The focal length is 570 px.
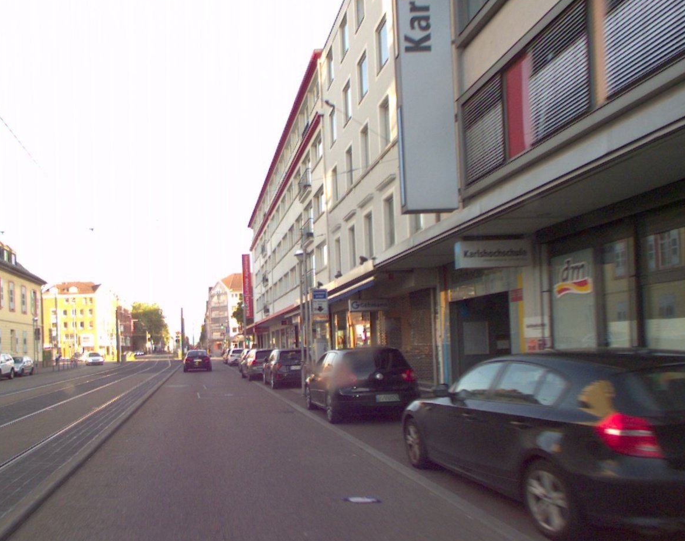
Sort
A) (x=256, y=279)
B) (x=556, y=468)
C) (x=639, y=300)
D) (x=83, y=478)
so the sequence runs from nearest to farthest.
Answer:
1. (x=556, y=468)
2. (x=83, y=478)
3. (x=639, y=300)
4. (x=256, y=279)

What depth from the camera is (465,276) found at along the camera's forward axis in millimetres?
15121

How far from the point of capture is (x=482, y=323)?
16.1 metres

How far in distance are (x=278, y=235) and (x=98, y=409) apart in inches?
1320

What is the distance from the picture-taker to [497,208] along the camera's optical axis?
10213mm

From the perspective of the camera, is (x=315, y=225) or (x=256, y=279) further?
(x=256, y=279)

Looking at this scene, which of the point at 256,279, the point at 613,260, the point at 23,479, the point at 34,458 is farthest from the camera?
the point at 256,279

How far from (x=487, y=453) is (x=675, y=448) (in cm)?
163

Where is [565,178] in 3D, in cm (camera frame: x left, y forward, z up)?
(-273, 865, 112)

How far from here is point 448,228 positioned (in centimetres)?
1184

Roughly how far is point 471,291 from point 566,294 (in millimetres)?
3538

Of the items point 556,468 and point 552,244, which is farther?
point 552,244

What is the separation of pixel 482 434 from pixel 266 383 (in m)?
18.1

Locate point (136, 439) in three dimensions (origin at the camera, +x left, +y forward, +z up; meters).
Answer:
(3.47, 8.89, -2.80)

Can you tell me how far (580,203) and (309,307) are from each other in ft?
28.2

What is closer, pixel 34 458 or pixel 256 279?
pixel 34 458

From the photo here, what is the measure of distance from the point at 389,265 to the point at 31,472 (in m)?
11.1

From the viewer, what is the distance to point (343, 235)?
86.9 feet

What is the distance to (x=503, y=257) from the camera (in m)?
12.2

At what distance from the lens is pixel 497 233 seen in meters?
12.2

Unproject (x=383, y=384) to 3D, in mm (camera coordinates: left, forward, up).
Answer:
(-692, 10998, -2118)

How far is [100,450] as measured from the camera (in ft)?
25.5

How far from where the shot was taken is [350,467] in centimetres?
718
